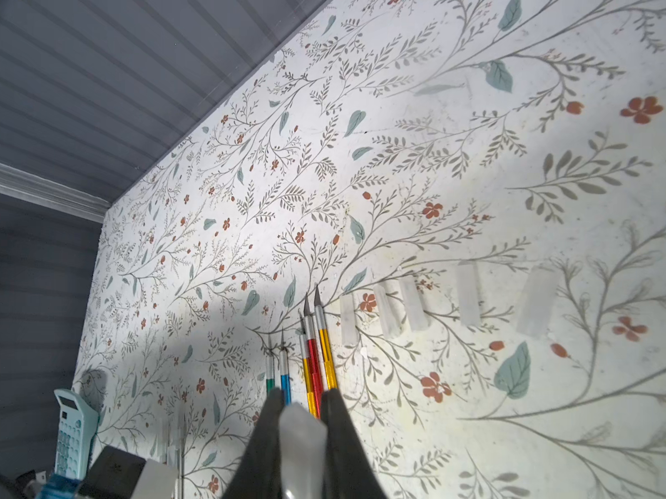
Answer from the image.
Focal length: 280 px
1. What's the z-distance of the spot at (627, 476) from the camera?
6.1 in
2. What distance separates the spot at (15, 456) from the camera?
19.3 in
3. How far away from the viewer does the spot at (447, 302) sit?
8.5 in
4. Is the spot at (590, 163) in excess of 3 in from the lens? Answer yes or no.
yes
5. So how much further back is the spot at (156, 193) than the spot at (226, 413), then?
9.7 in
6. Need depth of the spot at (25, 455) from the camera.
19.7 in
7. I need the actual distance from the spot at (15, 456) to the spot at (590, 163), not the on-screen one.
36.8 in
